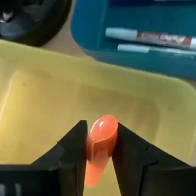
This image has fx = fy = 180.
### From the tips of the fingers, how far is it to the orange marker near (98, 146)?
2.8 cm from the fingertips.

